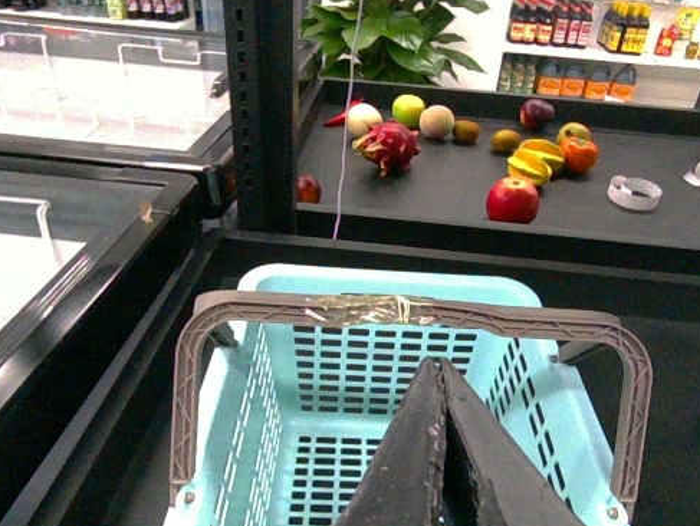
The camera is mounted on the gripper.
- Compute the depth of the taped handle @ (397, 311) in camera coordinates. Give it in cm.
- about 33.6 centimeters
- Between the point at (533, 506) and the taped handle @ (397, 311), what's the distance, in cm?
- about 27.1 centimeters
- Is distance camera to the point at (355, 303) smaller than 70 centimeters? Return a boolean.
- true
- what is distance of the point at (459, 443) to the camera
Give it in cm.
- about 7.6 centimeters
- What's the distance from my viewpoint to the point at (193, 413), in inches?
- about 13.7 inches
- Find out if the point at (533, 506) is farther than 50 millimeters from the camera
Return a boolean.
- true
